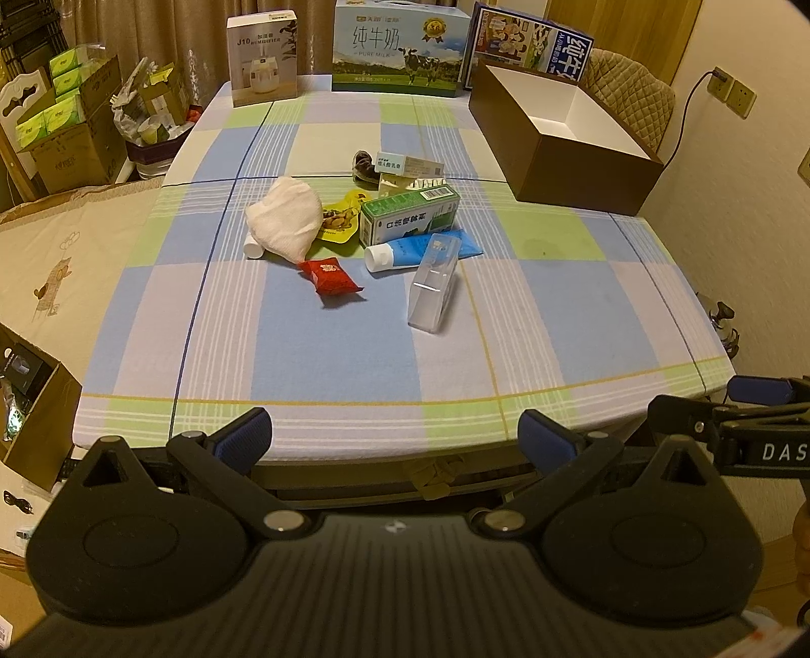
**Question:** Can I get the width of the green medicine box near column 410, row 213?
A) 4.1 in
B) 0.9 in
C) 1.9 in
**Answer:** C

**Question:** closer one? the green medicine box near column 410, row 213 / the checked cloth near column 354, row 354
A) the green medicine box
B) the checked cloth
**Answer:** B

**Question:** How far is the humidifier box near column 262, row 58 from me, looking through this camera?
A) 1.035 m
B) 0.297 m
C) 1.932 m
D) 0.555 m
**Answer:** D

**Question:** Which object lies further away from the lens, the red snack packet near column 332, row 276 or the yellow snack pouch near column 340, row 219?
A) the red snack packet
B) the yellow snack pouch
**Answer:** B

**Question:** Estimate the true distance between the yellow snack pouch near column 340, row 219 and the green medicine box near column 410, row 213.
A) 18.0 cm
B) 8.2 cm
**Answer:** B

